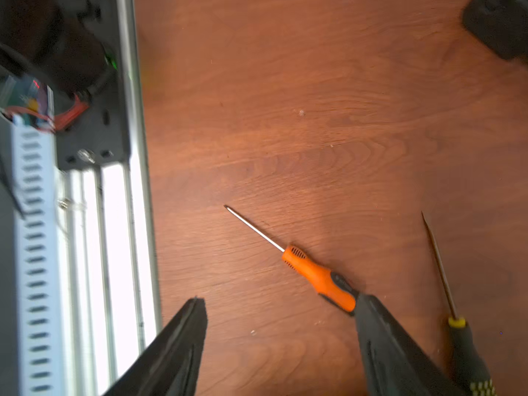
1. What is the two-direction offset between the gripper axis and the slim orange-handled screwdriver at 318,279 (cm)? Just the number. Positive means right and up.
[2.8, -9.5]
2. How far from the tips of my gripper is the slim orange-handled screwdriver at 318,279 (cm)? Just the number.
14.1
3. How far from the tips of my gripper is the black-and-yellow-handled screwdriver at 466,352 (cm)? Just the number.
23.2
